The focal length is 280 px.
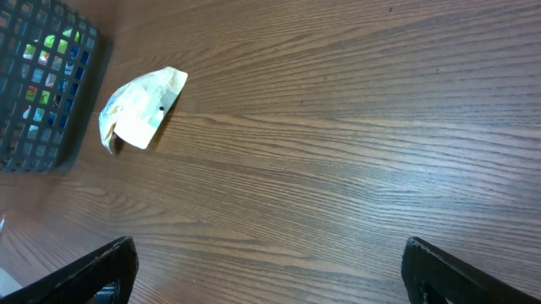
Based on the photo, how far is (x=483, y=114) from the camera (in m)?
0.258

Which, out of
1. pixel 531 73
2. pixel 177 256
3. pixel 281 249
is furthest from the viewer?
pixel 177 256

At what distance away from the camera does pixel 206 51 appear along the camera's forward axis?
18.80 inches

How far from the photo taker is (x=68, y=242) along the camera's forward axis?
0.577 metres

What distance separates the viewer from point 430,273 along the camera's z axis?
78mm

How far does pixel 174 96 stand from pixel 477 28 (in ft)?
1.422

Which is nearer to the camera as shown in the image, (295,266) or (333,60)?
(295,266)

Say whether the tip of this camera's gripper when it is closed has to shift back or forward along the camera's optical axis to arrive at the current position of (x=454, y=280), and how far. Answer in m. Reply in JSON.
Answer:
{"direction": "back", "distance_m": 0.026}

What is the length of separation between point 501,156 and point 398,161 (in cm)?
8.5

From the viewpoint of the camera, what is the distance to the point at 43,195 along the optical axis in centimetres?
68.1

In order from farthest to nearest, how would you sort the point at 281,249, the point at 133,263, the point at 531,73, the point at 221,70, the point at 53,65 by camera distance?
the point at 53,65
the point at 221,70
the point at 281,249
the point at 531,73
the point at 133,263

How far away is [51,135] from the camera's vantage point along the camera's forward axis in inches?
21.74

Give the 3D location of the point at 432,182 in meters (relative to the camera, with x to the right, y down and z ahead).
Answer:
(0.162, 0.032, 0.268)

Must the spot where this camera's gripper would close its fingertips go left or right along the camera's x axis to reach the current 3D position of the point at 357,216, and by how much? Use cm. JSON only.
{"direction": "right", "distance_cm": 9.8}

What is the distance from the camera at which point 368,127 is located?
0.310m

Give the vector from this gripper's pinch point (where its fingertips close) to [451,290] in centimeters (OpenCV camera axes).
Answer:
(4.7, 0.1, -2.5)

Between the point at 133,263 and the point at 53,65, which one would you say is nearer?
the point at 133,263

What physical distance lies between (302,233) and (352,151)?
113 mm

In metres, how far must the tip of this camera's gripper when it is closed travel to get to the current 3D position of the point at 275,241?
0.256

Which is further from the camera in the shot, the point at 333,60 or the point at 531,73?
the point at 333,60

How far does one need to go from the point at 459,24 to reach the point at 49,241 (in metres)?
0.847

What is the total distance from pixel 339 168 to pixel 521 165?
161 mm

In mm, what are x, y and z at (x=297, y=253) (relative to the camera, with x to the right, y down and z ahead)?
(35, 121, 321)

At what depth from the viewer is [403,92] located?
298 millimetres

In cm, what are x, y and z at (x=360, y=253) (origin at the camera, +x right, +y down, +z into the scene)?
(9.7, 10.9, 28.7)

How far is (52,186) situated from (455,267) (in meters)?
0.830

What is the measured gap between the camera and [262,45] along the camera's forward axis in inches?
16.36
